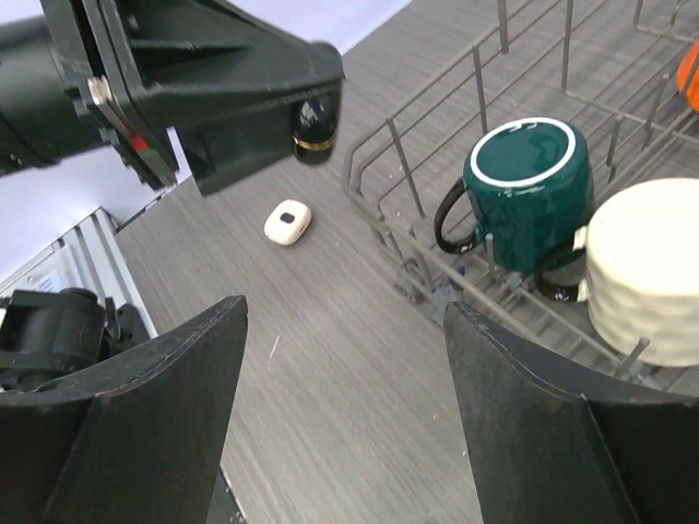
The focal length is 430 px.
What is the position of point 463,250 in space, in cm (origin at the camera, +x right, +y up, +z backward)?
(9.2, 0.9, -34.8)

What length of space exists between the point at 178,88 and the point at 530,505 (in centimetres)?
15.9

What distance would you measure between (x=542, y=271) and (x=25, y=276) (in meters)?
0.675

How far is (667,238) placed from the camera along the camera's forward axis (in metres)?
0.228

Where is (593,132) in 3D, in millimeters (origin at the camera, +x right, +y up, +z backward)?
(241, 128, -421)

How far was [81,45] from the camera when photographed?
0.153 meters

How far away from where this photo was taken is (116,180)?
0.623 m

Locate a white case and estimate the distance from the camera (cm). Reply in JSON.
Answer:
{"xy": [287, 222], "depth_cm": 46.7}

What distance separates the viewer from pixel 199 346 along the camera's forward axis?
10.7 centimetres

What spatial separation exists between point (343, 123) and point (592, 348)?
387 mm

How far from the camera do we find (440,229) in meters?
0.333

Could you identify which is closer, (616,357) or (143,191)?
(616,357)

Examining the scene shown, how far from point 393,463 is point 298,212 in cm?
26.9

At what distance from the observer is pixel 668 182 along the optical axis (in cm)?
24.6

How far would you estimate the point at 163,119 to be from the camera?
6.11 inches

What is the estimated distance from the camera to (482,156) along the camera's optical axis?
304 mm

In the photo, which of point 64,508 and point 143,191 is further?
point 143,191

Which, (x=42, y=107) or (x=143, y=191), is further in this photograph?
(x=143, y=191)
